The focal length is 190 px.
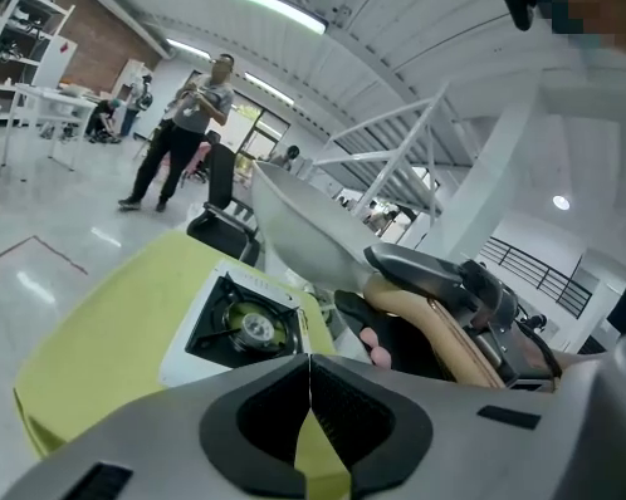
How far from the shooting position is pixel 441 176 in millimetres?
5559

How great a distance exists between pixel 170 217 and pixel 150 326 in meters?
2.324

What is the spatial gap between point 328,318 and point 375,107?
328.3cm

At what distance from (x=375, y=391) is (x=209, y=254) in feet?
2.089

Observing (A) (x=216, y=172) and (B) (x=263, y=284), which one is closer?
(B) (x=263, y=284)

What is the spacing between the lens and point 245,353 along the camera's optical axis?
0.898 feet

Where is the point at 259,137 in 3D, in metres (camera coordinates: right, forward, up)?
(-1.317, 4.300, 2.843)

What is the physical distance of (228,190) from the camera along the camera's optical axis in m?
1.299

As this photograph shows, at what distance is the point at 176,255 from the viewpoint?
0.471 m

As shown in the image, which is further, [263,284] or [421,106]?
[421,106]

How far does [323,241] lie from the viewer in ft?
0.558

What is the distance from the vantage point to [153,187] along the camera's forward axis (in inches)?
88.84

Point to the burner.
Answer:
(240,326)

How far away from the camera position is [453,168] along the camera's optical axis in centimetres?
123.5

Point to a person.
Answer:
(190,127)

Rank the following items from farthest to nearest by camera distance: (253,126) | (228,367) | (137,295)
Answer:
(253,126) > (137,295) > (228,367)

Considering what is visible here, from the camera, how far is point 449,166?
1.242 metres

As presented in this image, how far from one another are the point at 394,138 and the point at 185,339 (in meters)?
1.880

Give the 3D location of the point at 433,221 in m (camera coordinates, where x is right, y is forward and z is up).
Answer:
(0.718, 1.032, 0.175)
